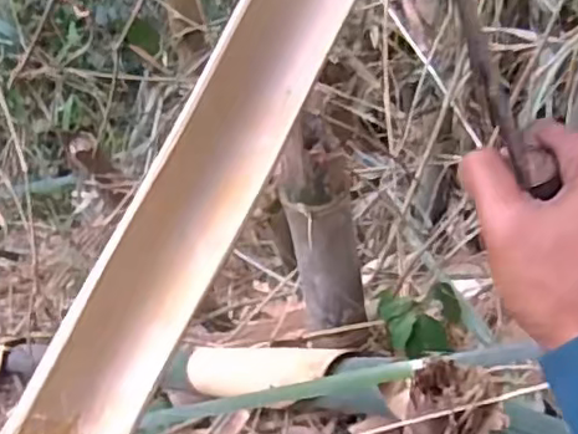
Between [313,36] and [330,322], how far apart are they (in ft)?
2.093

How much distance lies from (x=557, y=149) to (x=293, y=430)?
66.6 cm

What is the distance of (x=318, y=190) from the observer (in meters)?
0.793

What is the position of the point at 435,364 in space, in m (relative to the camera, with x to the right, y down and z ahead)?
(0.123, 0.125, 0.633)

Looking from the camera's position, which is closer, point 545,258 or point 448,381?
point 545,258

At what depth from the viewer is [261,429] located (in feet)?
3.288

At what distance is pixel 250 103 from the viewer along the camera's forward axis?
0.359 meters

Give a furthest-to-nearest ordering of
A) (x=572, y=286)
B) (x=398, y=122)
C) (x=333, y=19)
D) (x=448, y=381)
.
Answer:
(x=398, y=122)
(x=448, y=381)
(x=333, y=19)
(x=572, y=286)

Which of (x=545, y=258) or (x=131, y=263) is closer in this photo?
(x=545, y=258)

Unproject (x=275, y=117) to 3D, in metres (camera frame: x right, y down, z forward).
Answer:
(-0.007, -0.049, 0.361)

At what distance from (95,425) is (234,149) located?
5.66 inches

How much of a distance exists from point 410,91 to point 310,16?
134.9cm

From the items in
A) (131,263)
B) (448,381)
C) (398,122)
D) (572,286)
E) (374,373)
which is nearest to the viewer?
(572,286)

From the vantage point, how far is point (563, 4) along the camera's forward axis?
146.6cm

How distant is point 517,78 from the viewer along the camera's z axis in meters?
1.407

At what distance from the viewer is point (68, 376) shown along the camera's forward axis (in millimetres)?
323

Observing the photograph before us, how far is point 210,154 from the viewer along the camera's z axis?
351mm

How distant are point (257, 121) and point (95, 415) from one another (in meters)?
0.158

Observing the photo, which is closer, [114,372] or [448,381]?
[114,372]

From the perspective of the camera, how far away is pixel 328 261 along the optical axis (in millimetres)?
875

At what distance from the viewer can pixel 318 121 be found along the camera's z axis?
78.3 centimetres

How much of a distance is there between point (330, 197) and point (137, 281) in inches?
19.14

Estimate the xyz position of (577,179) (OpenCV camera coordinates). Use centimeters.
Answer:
(12.1, -1.6, 31.5)
